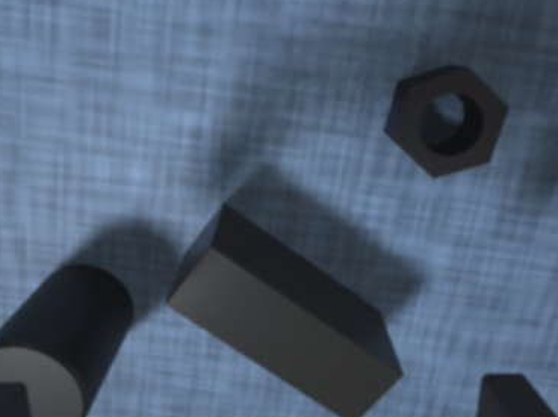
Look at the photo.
Input: how about the nut, up or down from the gripper's centerline in the gripper cam?
[A] down [B] up
Output: [B]
Input: How far is the cylinder from the end of the gripper fingers?
[A] 102 millimeters [B] 69 millimeters
Output: [B]
Input: Measure the sideways offset of the block at column 286, row 316 from the jaws. Give it in mm.
Output: 10 millimeters to the right
Input: What's the approach distance from the fingertips to the block at column 286, row 316?
[A] 40 millimeters [B] 58 millimeters
Output: [A]
Input: Tell me the along-axis distance from the gripper's tips to the nut.
[A] 30 millimeters [B] 65 millimeters
Output: [B]
